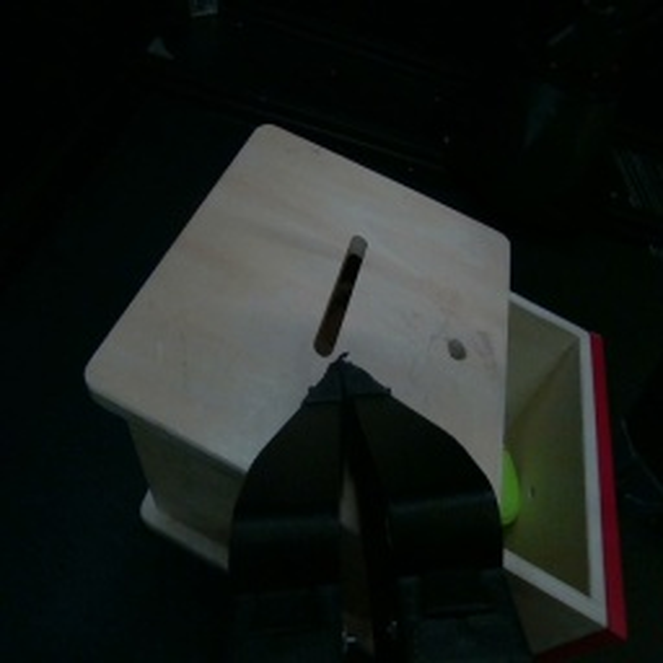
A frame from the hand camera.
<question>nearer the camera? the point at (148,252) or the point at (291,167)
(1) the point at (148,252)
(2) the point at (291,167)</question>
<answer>(2) the point at (291,167)</answer>
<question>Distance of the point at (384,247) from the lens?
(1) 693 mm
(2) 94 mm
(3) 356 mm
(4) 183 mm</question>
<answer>(4) 183 mm</answer>
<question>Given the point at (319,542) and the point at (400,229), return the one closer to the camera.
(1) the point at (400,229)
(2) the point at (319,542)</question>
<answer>(2) the point at (319,542)</answer>
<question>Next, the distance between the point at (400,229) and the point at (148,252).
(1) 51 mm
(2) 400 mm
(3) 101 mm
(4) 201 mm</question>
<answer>(4) 201 mm</answer>
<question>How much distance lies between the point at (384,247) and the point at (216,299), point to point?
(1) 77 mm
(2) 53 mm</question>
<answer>(1) 77 mm</answer>
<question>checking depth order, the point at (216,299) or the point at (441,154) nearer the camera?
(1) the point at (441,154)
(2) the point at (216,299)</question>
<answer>(2) the point at (216,299)</answer>
